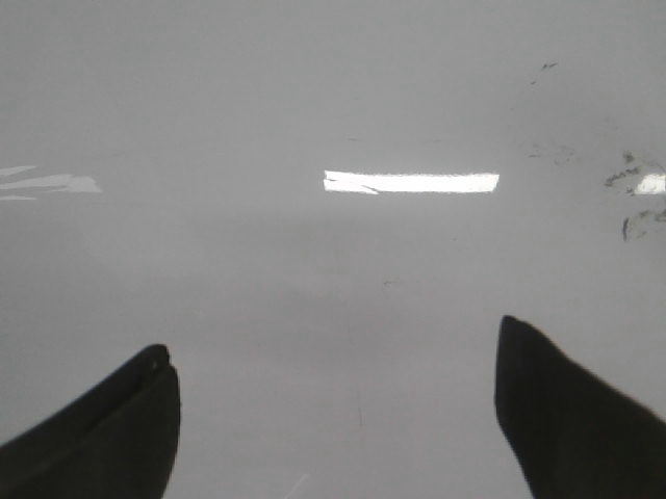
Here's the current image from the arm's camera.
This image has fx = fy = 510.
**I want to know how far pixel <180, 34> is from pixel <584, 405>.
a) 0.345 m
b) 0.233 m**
a) 0.345 m

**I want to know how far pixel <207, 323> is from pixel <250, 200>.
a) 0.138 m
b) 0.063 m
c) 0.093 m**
c) 0.093 m

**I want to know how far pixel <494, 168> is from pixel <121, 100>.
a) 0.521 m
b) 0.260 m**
b) 0.260 m

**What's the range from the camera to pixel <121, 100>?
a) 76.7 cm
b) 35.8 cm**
b) 35.8 cm

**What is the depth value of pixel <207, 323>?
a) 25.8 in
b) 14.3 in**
b) 14.3 in

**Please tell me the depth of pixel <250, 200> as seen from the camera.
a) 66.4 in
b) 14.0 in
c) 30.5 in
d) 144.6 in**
b) 14.0 in

